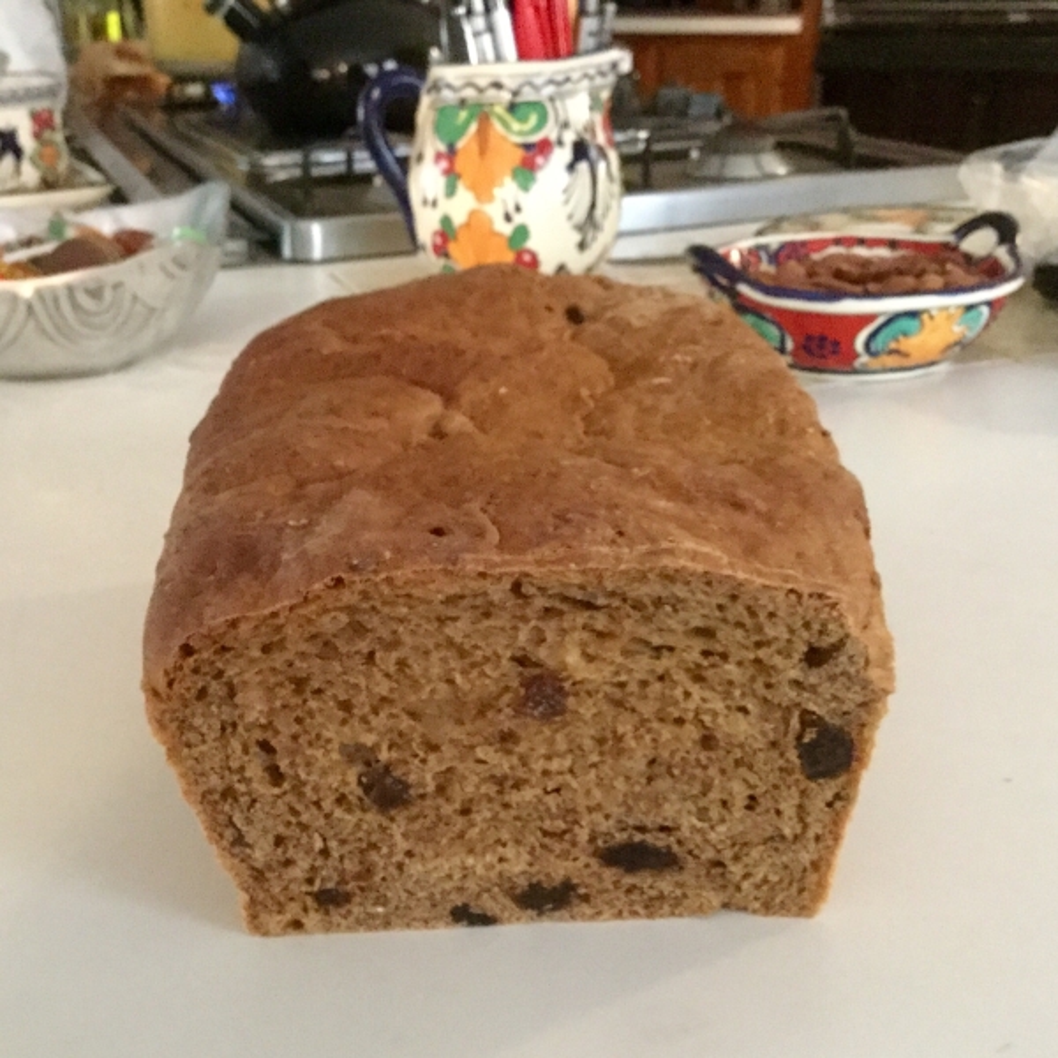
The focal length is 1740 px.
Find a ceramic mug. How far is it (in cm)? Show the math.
Pixel: (505, 161)
Edges: (360, 129), (618, 182)
Size in the image = sqrt((618 - 360)^2 + (182 - 129)^2) = 263 px
Physical size ≈ 13.1 cm
Depth = focal length * physical size / size in the image = 1740 * 13.1 / 263 = 86.7 cm
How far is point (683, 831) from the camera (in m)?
0.55
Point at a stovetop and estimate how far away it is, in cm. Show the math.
Pixel: (651, 147)
Edges: (115, 175), (954, 168)
Size in the image = sqrt((954 - 115)^2 + (175 - 168)^2) = 839 px
Physical size ≈ 54.3 cm
Depth = focal length * physical size / size in the image = 1740 * 54.3 / 839 = 112.6 cm
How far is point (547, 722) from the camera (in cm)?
52.9
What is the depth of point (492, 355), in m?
0.61
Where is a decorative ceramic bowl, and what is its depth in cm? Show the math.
Pixel: (864, 316)
Edges: (716, 288), (1023, 281)
Size in the image = sqrt((1023 - 716)^2 + (288 - 281)^2) = 307 px
Physical size ≈ 14.2 cm
Depth = focal length * physical size / size in the image = 1740 * 14.2 / 307 = 80.5 cm
